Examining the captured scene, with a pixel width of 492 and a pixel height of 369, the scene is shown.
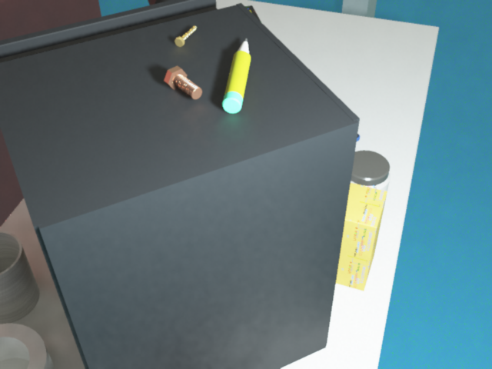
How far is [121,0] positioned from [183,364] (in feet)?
8.88

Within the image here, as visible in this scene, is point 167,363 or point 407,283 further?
point 407,283

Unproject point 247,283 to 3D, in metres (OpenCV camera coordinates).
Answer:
(0.002, 0.099, 0.625)

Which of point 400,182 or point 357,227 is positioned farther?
point 400,182

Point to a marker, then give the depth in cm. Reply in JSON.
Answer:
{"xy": [237, 79], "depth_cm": 56.5}

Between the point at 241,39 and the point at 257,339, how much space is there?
331 millimetres

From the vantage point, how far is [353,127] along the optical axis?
546 millimetres

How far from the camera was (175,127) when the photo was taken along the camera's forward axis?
54.3 cm

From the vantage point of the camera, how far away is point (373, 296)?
85.5 cm

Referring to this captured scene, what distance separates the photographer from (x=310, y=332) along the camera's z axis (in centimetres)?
75.1

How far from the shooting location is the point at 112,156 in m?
0.52

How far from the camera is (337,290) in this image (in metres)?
0.86

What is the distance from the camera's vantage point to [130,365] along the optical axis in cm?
62.3

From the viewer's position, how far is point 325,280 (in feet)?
2.26

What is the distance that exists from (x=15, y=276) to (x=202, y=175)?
1.332 ft

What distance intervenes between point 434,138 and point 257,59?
5.894 ft

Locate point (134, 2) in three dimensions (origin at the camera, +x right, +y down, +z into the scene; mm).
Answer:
(-549, -892, 3060)

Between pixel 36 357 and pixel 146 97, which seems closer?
pixel 146 97
